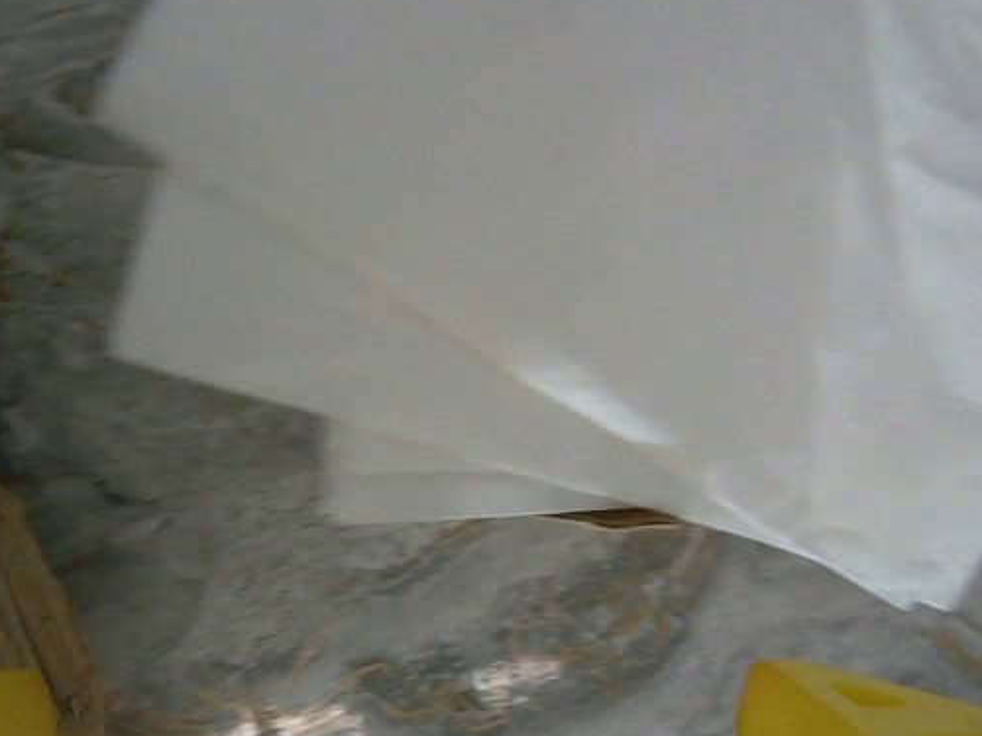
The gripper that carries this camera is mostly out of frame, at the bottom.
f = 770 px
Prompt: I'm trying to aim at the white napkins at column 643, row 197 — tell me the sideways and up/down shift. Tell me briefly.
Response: 1.9 inches right and 1.8 inches up.

